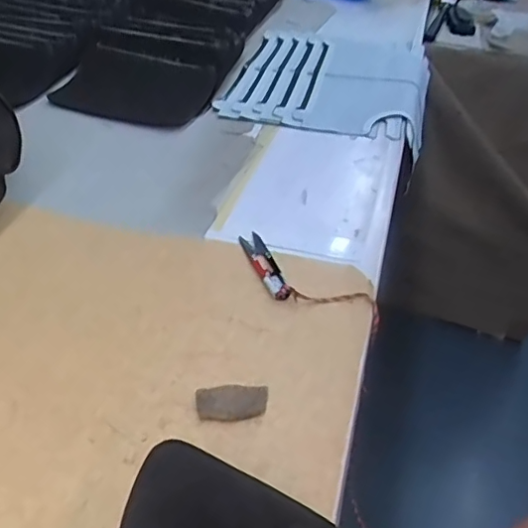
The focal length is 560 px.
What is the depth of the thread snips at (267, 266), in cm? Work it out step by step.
Edge pixels: (243, 237), (280, 300)
Physical size ~ 7.3 cm
Apparent size = sqrt((280 - 243)**2 + (300 - 237)**2) = 73 px
Distance = focal length * physical size / apparent size = 560 * 7.3 / 73 = 56.0 cm
